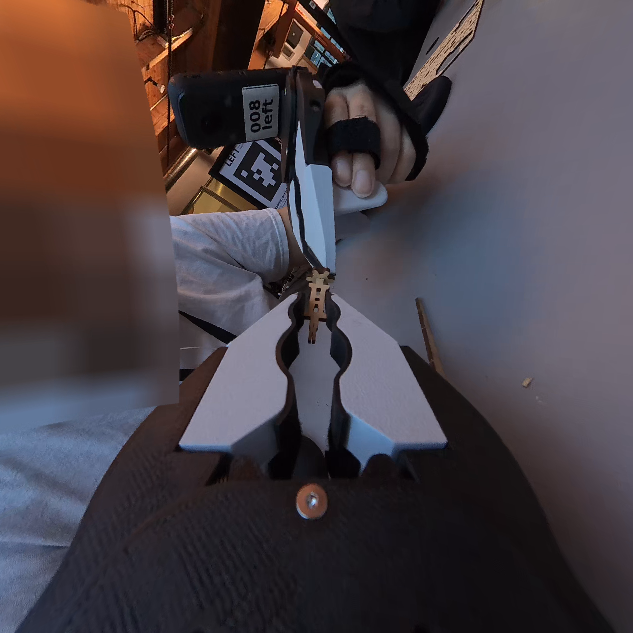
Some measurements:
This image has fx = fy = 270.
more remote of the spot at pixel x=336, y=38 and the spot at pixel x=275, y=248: the spot at pixel x=336, y=38
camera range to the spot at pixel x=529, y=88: 20 cm
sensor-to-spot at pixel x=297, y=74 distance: 17 cm
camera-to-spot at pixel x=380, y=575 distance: 4 cm
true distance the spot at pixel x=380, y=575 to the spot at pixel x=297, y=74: 24 cm
